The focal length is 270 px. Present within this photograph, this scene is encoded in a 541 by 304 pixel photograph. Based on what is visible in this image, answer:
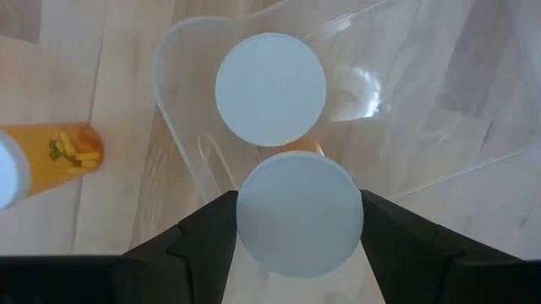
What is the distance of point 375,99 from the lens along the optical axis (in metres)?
0.175

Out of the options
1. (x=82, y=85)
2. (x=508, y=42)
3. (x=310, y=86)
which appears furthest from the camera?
(x=82, y=85)

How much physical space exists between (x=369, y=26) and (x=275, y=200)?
0.131 metres

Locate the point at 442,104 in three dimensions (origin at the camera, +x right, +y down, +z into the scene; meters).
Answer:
(0.108, -0.031, 0.172)

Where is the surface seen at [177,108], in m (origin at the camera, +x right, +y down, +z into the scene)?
(-0.064, -0.031, 0.187)

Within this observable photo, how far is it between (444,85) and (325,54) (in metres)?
0.077

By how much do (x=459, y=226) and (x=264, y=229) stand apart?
0.521 feet

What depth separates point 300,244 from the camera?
100mm

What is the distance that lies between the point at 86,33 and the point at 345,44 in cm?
17.1

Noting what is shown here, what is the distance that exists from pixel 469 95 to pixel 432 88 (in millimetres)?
23

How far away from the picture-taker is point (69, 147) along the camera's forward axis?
0.173 meters

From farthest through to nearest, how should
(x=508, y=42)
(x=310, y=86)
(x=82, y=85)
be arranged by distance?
1. (x=82, y=85)
2. (x=508, y=42)
3. (x=310, y=86)

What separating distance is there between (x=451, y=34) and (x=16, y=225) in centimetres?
33.8

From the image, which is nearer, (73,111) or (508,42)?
(508,42)

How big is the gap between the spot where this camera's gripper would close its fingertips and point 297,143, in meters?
0.079

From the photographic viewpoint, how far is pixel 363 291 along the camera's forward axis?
201 mm

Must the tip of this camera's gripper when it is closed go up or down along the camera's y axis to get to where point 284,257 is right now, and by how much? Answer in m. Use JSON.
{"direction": "down", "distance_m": 0.020}

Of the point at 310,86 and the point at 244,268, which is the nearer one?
the point at 310,86

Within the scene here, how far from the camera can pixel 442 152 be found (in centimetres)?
17.8

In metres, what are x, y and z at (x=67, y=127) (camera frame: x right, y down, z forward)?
(-0.137, -0.018, 0.182)

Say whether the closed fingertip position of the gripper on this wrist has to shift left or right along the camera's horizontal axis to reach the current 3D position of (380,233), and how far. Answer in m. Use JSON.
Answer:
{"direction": "right", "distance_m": 0.023}

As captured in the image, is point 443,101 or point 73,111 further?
point 73,111

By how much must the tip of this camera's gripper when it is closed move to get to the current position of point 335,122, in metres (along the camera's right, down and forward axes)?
(0.031, -0.038, 0.071)

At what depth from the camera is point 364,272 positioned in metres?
0.198

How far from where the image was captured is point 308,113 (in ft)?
0.362

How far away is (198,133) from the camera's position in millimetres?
189

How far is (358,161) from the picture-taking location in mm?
183
